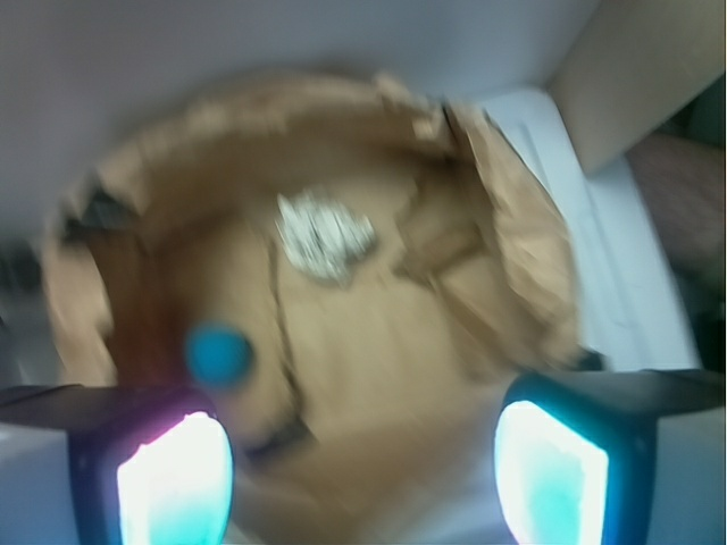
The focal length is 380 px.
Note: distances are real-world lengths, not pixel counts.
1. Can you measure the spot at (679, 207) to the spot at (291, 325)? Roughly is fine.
0.39 m.
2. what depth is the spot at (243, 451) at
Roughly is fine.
0.26 m.
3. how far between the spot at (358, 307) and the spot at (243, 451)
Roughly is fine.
0.13 m.
